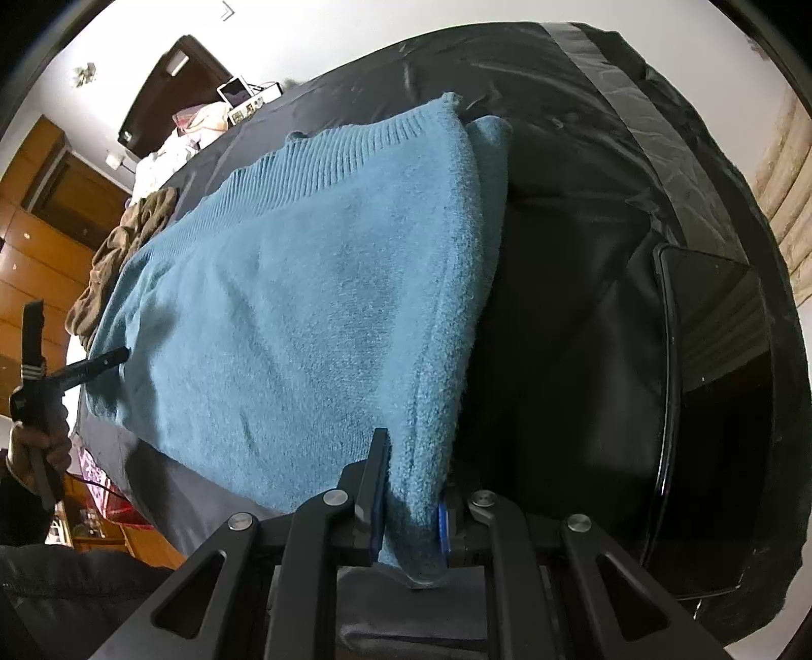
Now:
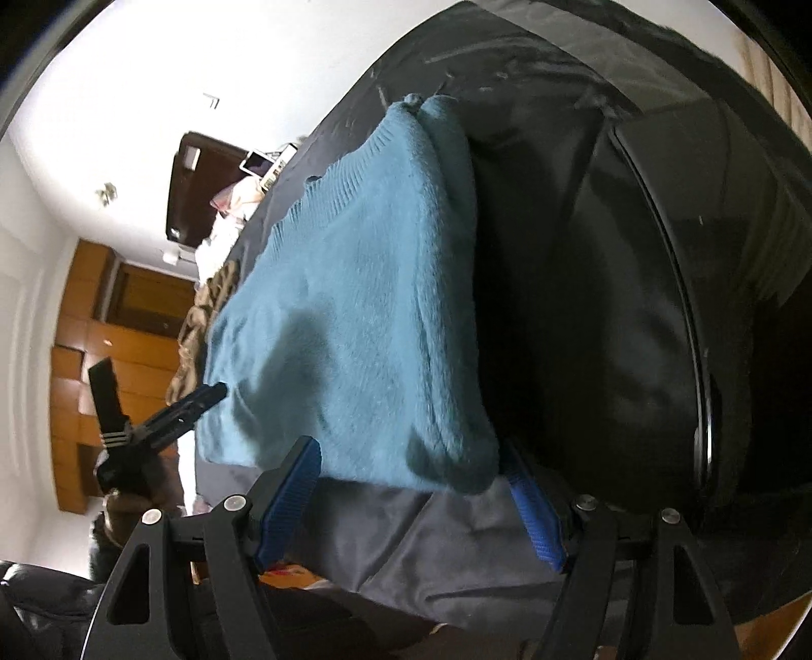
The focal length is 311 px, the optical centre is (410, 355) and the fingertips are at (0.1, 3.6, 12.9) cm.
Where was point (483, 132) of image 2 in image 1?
[522, 178]
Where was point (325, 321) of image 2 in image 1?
[276, 321]
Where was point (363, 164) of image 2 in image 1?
[372, 147]
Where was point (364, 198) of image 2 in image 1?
[360, 188]
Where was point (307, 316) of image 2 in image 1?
[252, 302]
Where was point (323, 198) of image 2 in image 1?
[304, 164]
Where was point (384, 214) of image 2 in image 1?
[390, 225]
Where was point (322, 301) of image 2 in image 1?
[276, 294]
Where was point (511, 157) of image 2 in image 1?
[542, 221]
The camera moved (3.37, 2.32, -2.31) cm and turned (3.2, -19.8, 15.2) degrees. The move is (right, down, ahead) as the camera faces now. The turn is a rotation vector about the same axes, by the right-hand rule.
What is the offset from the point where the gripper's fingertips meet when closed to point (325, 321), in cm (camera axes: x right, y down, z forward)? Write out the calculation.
Match in image 1: (276, 321)
Lens distortion: too large to triangulate
Depth ≈ 20.2 cm
Right of the camera ≈ -5.7 cm
Down from the camera ≈ -2.3 cm
Offset = (right, down, depth) - fingertips = (-5.7, -2.3, 20.2) - (0.1, 3.6, 12.9) = (-5.8, -5.9, 7.3) cm
Between the fingers? no
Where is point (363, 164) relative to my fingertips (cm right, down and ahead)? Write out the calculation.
Match in image 1: (372, 147)
Lens distortion: too large to triangulate
Depth ≈ 20.4 cm
Right of the camera ≈ -3.6 cm
Down from the camera ≈ -14.7 cm
Offset = (right, down, depth) - fingertips = (-3.6, -14.7, 20.4) - (0.1, 3.6, 12.9) = (-3.7, -18.3, 7.5) cm
Between the fingers? no
